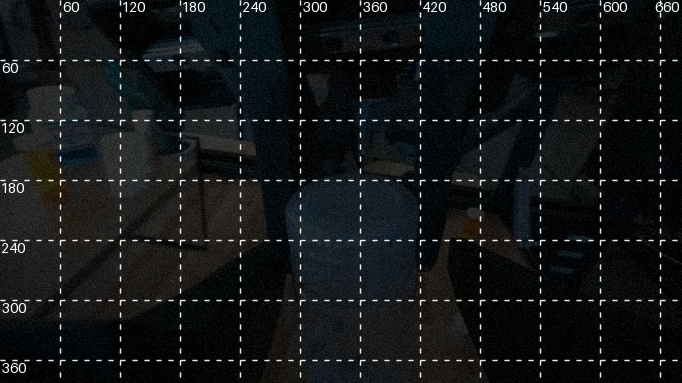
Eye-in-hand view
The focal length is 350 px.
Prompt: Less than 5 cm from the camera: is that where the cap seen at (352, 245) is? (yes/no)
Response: No.

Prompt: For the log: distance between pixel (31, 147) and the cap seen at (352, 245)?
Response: Approximately 37.8 cm.

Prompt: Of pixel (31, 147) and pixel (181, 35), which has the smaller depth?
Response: Pixel (181, 35).

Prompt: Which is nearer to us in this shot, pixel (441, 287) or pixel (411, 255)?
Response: Pixel (411, 255).

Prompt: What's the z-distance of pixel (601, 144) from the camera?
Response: Approximately 282.2 cm.

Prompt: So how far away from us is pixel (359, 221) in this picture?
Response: Approximately 8.8 cm.

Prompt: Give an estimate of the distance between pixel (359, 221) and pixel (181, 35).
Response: Approximately 9.2 cm.

